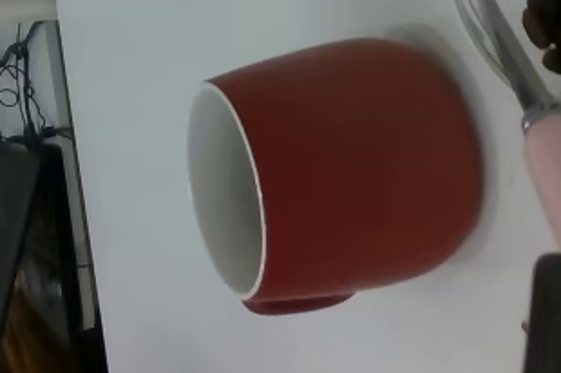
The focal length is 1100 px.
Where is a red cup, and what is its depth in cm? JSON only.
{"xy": [333, 154], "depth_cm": 36.6}
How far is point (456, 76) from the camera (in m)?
0.398
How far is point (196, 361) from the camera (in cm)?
74.9
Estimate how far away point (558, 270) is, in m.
0.118
